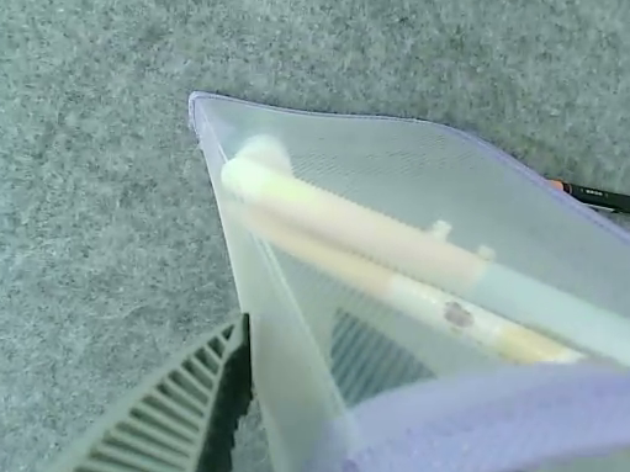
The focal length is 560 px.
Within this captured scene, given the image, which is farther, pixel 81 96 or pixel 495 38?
pixel 495 38

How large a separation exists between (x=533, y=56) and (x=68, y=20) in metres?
0.223

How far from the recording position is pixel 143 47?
244 mm

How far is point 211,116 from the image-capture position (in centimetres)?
24.6

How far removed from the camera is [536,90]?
29.4cm

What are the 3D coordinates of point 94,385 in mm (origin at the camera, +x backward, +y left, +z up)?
(-250, 100, -68)

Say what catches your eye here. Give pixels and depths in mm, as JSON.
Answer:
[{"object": "soft pouch", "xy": [422, 192], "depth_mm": 250}]

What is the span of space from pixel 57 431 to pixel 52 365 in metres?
0.031

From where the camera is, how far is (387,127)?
0.267 meters

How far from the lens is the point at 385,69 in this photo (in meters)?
0.272

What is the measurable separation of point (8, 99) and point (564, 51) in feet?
0.881

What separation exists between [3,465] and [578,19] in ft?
1.156

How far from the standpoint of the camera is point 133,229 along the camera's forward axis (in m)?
0.249

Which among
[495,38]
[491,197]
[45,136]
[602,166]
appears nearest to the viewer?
[45,136]

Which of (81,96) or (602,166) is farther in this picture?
(602,166)

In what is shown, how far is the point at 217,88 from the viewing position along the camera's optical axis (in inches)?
9.97

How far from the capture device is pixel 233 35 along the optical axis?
0.253m

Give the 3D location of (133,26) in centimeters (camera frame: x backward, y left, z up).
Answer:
(-24.2, 7.9, 9.1)
